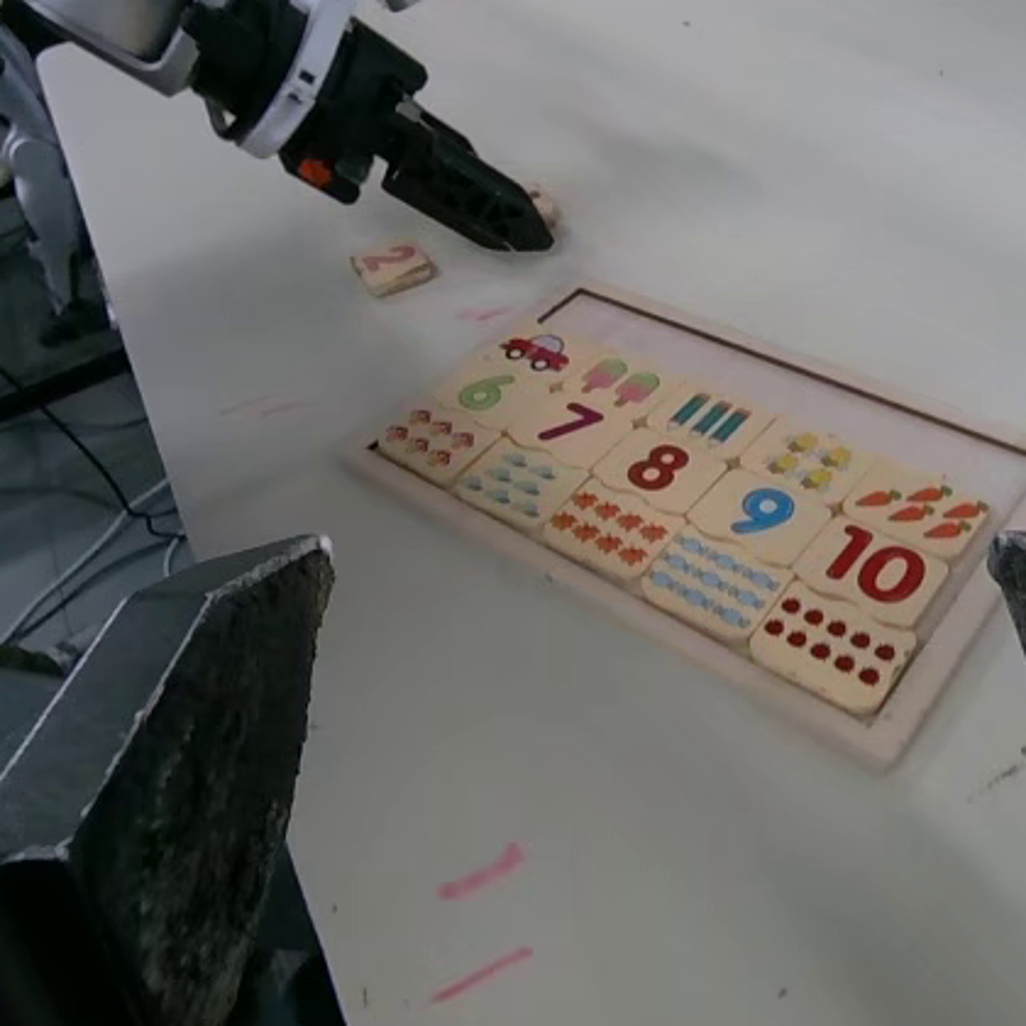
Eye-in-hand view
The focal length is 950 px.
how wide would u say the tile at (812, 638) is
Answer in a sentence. The width across the tile at (812, 638) works out to 1.4 inches.
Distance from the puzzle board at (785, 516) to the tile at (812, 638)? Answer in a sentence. Between the tile at (812, 638) and the puzzle board at (785, 516), the distance is 1.7 inches.
